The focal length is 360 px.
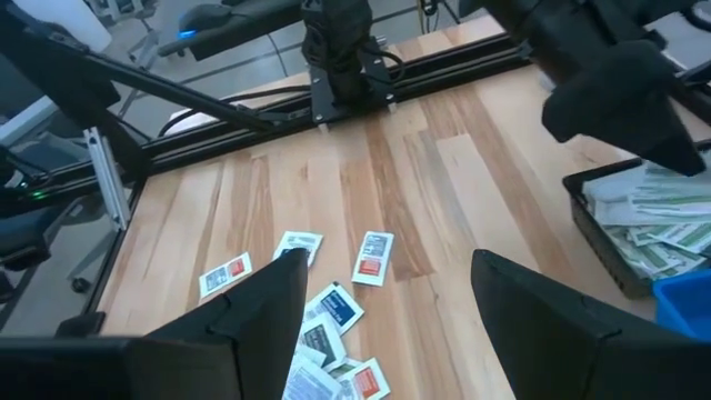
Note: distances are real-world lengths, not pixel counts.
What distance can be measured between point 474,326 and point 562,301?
262 mm

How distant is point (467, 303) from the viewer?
12.79 inches

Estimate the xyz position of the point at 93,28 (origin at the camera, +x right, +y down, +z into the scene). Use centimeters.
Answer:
(-216.6, -142.2, 293.8)

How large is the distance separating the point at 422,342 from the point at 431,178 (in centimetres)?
19.4

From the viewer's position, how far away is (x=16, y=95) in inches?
43.42

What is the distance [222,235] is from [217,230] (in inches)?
0.58

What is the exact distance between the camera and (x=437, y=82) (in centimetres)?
53.1

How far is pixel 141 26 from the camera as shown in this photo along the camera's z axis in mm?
3106

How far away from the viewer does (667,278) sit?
9.51 inches

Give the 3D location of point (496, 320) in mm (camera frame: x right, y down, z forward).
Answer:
(35, 30, 91)

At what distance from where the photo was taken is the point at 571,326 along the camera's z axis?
6.4cm

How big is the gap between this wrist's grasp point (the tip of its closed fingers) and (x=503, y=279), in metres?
0.033

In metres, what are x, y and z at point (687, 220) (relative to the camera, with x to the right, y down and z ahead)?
(0.252, 0.015, 0.272)

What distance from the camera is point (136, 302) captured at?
425 millimetres

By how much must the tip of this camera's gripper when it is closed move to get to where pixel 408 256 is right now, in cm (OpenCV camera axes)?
(4.2, 3.8, 26.3)

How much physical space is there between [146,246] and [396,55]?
0.493 m

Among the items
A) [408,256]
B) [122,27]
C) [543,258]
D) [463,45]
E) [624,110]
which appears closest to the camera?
[624,110]

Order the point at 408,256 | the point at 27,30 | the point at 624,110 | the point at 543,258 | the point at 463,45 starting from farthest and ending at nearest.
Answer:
the point at 463,45 > the point at 27,30 > the point at 408,256 > the point at 543,258 > the point at 624,110

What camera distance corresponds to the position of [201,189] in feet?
1.746

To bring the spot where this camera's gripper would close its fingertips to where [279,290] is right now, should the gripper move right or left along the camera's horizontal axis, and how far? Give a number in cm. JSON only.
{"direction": "left", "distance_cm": 2.8}

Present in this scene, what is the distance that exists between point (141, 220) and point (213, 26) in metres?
0.473

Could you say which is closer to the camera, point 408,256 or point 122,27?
point 408,256

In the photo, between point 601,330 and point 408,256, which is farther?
point 408,256

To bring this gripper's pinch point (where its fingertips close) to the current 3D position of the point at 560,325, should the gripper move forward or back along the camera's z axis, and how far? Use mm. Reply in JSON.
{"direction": "back", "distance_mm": 42}

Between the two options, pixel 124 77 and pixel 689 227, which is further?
pixel 124 77

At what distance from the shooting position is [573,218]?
338mm

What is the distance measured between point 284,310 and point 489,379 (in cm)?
26.0
